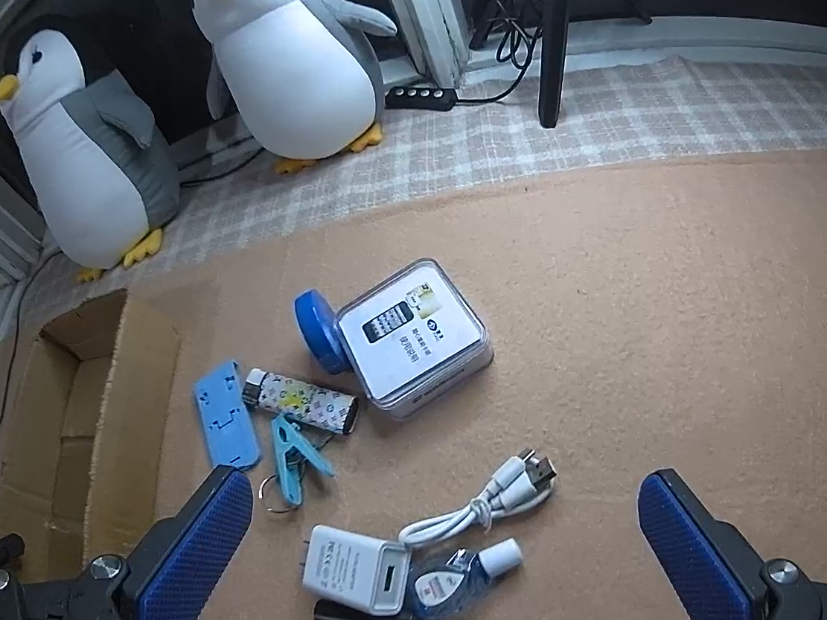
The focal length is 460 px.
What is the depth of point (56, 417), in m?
0.313
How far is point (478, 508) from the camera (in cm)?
20.2
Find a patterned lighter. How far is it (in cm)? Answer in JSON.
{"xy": [307, 403], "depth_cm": 25.6}
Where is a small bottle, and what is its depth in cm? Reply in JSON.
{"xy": [448, 581], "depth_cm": 18.7}
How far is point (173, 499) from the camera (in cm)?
26.2
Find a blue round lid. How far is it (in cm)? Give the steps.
Pixel: (315, 315)
Edge pixels: (307, 291), (335, 374)
Size in the image = sqrt((335 - 307)**2 + (374 - 291)**2) = 88 px
True size ~ 4.8 cm
Depth = focal length * true size / size in the image = 460 * 4.8 / 88 = 25.1 cm
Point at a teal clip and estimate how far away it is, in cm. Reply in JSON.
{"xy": [291, 446], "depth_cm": 24.0}
